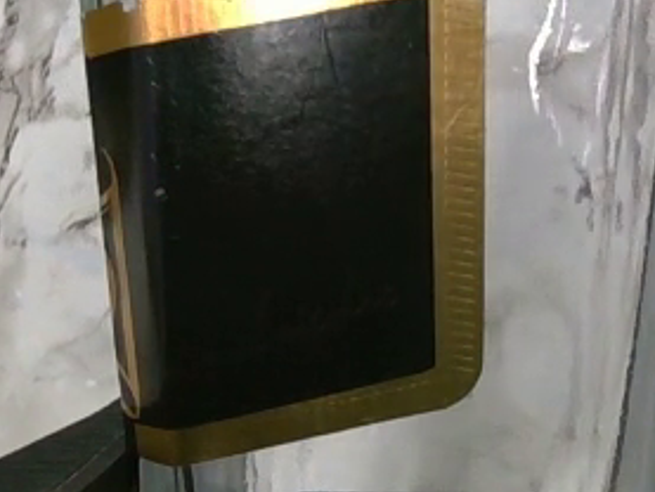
Range to pixel <10, 164>?
A: 1599mm
B: 335mm
C: 3495mm
D: 732mm
Answer: B
Range to pixel <121, 318>?
A: 92mm
B: 49mm
C: 26mm
D: 14mm
Answer: A
Range to pixel <426, 370>?
A: 261mm
B: 149mm
C: 84mm
Answer: C
Range to pixel <561, 138>?
A: 78mm
B: 49mm
C: 195mm
D: 123mm
Answer: A
Range to pixel <360, 282>?
A: 504mm
B: 277mm
C: 83mm
D: 152mm
Answer: C
Range to pixel <13, 348>?
A: 326mm
B: 54mm
C: 178mm
D: 98mm
Answer: A
What distance separates pixel <329, 145> from the camera?
A: 16mm
B: 80mm
C: 47mm
D: 27mm
Answer: B
